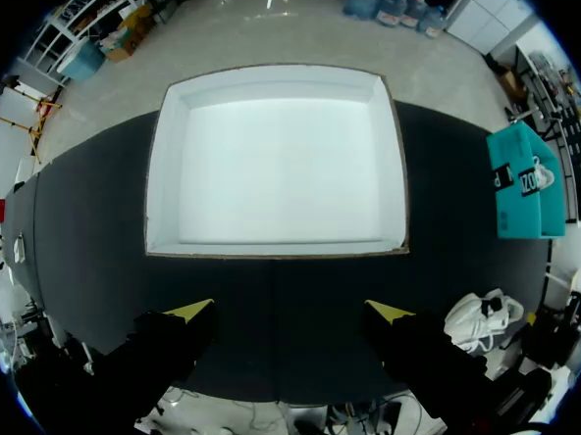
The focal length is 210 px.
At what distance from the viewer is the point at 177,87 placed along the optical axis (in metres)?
0.271

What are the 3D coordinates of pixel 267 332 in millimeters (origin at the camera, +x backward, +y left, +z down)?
(-343, 43, 215)

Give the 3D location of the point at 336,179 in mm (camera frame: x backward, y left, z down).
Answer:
(-353, -80, -66)

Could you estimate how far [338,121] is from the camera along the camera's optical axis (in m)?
0.357

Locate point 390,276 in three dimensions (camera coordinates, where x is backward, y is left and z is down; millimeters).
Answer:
(-345, -187, 110)

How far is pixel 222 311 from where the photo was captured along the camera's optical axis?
0.346 m

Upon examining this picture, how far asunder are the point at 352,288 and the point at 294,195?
0.195 meters

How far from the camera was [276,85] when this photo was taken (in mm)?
320

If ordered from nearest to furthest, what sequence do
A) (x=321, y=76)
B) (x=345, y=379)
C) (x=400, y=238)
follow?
(x=400, y=238) < (x=321, y=76) < (x=345, y=379)

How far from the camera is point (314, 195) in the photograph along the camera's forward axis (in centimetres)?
35.2

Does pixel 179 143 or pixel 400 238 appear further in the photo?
pixel 179 143

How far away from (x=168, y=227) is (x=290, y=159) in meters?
0.245

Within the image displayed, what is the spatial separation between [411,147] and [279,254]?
33.8cm

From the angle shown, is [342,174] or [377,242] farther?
[342,174]

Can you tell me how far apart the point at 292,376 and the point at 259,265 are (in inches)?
10.08

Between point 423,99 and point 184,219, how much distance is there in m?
0.636

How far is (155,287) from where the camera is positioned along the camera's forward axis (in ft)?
1.146

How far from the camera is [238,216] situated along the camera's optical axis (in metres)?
0.352

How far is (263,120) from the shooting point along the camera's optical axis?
0.358m

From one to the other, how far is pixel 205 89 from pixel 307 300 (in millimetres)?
426

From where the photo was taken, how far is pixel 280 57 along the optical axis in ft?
1.478

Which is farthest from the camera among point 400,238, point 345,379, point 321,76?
point 345,379

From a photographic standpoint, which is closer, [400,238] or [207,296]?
[400,238]
